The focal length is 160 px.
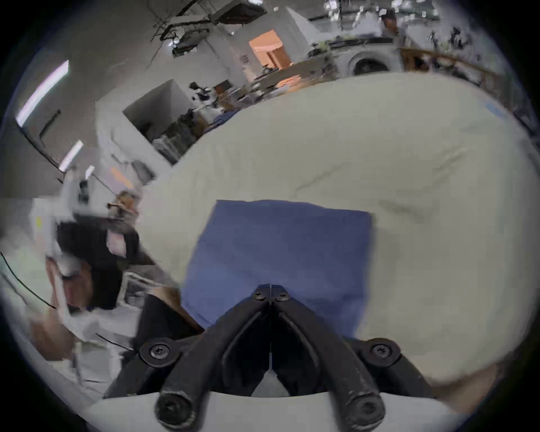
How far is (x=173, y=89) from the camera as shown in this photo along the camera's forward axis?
3335 mm

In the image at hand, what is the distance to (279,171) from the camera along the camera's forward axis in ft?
0.954

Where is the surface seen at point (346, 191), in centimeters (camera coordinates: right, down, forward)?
(10.1, -3.2, 19.2)

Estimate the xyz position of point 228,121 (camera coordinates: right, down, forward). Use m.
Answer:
(-0.287, -0.650, 0.954)

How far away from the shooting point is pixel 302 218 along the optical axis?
19.4 centimetres

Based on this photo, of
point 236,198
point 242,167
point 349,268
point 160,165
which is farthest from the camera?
point 160,165

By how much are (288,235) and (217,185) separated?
0.279m

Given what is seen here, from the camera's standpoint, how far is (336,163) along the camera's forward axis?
0.761 ft

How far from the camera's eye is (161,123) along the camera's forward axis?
15.060ft

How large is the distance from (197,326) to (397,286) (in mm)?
419

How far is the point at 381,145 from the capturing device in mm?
207

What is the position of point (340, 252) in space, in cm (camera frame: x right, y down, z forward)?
(6.4, 3.3, 13.3)

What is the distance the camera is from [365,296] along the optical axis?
108 mm

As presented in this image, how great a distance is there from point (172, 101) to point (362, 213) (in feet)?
20.343

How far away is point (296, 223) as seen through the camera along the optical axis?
194 millimetres

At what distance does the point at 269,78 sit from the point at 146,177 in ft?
13.304

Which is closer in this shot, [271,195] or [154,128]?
[271,195]

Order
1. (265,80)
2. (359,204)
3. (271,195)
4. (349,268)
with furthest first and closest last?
(265,80) → (271,195) → (359,204) → (349,268)

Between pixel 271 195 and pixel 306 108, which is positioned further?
pixel 306 108

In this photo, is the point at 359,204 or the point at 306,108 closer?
the point at 359,204

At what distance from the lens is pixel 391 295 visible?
103 millimetres

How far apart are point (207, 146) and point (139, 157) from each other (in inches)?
163.33

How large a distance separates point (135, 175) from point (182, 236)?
4.587m
